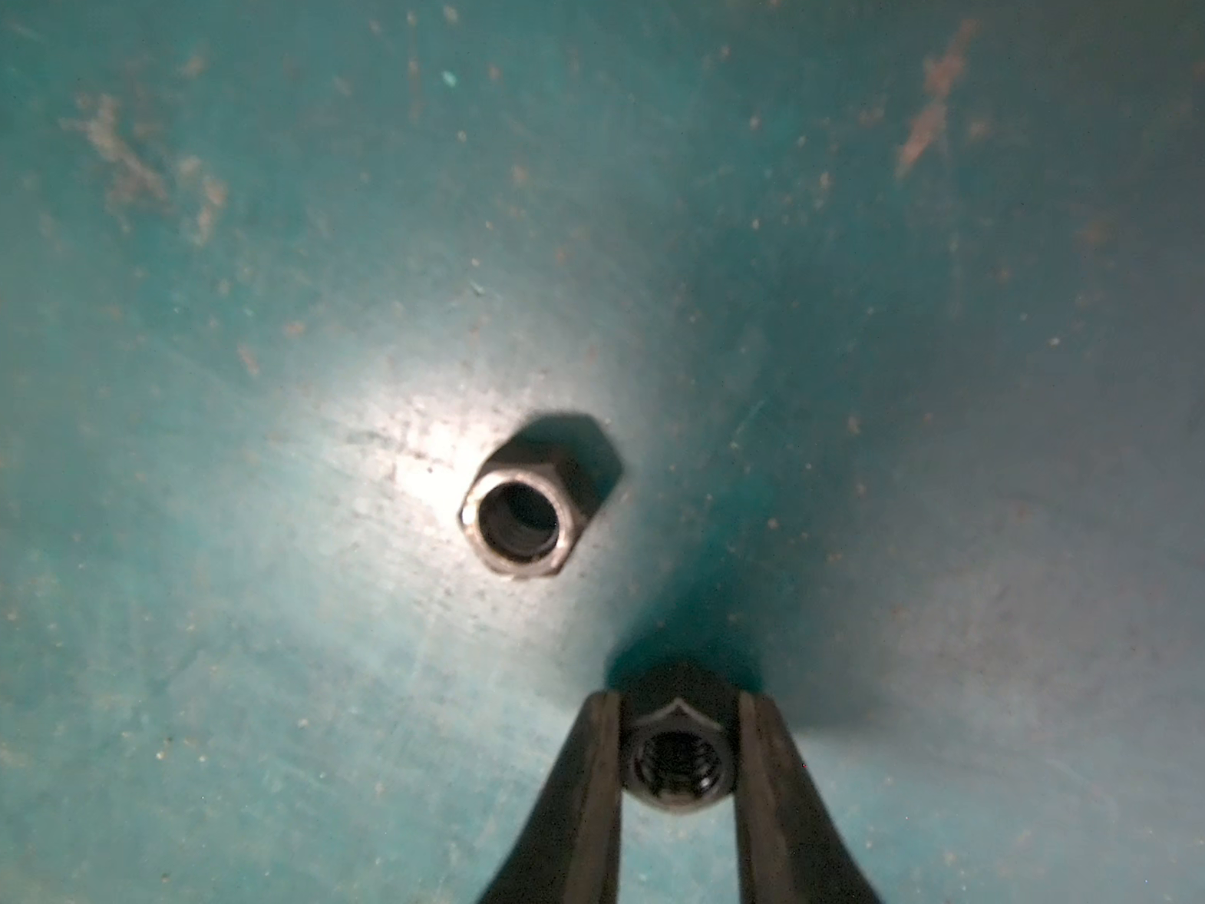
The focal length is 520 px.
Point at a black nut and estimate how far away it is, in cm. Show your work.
Position in the image: (679, 706)
Edges: (622, 736), (738, 738)
Size in the image = sqrt((738 - 622)^2 + (738 - 736)^2) = 116 px
Physical size ≈ 1.9 cm
Depth = focal length * physical size / size in the image = 520 * 1.9 / 116 = 8.5 cm
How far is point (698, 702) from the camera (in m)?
0.085
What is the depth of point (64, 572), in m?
0.098
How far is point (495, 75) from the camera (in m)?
0.070
